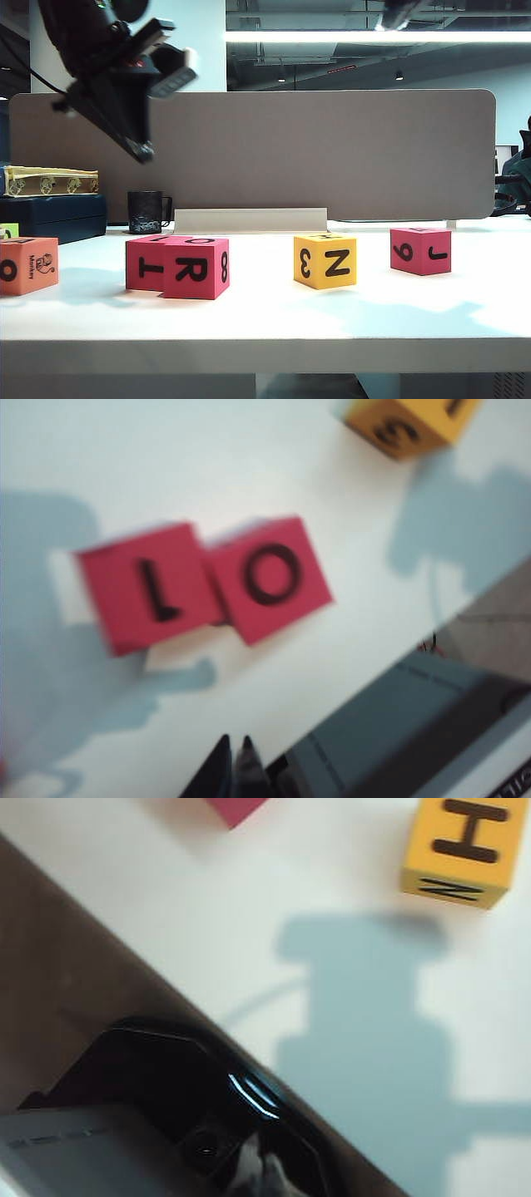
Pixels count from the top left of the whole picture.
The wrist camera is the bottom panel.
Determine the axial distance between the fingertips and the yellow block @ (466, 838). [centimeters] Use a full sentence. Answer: The remaining forward travel before the fingers are even with the yellow block @ (466, 838) is 19.7cm.
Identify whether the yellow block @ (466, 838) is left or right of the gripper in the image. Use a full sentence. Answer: From the hand's current position, the yellow block @ (466, 838) is to the right.
